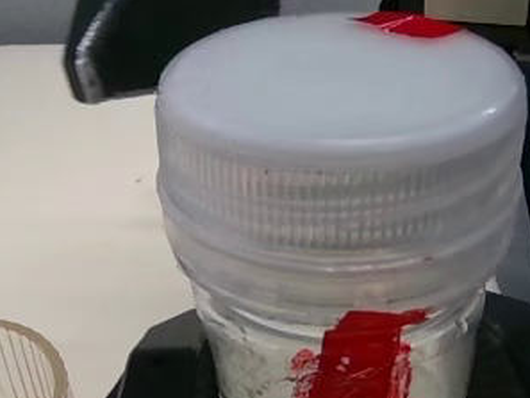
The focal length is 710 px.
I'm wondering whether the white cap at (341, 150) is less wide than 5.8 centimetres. Yes.
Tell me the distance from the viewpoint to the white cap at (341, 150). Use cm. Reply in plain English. The distance between the lens and the white cap at (341, 150) is 5.7 centimetres.
